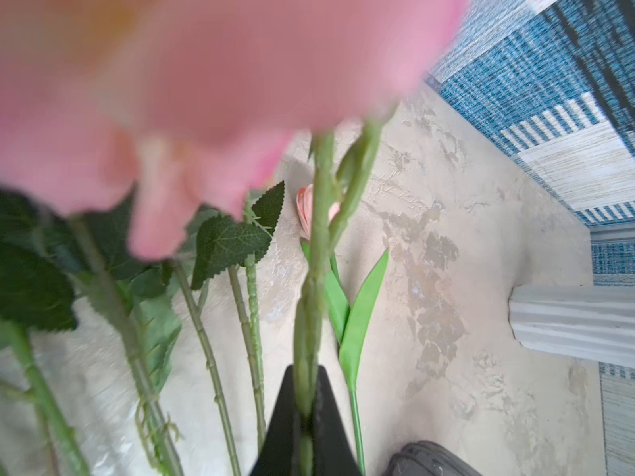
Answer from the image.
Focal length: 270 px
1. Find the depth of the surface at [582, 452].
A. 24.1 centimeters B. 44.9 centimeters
B.
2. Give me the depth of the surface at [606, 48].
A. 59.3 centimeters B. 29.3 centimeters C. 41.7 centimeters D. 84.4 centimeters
B.
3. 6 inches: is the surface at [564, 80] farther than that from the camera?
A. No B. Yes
B.
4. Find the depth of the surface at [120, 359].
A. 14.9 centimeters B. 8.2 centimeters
A.
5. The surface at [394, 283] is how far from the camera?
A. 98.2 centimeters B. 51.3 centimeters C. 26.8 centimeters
C.
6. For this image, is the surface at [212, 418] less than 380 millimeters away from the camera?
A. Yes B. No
A.
